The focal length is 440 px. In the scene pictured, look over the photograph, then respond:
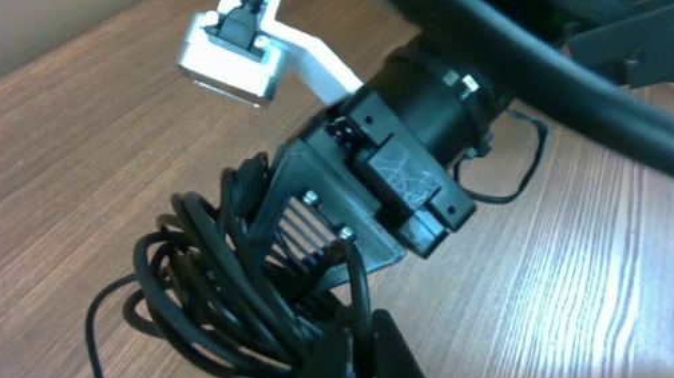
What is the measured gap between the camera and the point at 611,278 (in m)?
0.47

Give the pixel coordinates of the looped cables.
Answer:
[213, 289]

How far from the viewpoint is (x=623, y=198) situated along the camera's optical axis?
0.54 m

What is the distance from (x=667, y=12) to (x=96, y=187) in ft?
1.30

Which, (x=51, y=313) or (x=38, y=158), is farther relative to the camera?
(x=38, y=158)

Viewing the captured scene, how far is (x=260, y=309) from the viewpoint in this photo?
151mm

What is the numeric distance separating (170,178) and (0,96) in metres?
0.16

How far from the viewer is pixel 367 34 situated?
568 mm

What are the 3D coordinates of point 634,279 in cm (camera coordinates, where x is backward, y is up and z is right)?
(-47.9, -10.6, 34.5)

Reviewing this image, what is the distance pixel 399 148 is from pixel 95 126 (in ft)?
1.12

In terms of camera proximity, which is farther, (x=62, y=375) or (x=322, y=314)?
(x=62, y=375)

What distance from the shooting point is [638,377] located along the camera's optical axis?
41.6 cm

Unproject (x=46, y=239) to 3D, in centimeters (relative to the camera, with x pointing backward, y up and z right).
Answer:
(-34.5, -3.8, -22.0)

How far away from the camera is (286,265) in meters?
0.18

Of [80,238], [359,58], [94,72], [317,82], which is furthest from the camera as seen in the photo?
[359,58]

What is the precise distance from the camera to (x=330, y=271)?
17.6 cm

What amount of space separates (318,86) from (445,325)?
285 mm

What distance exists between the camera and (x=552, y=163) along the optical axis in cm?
54.0
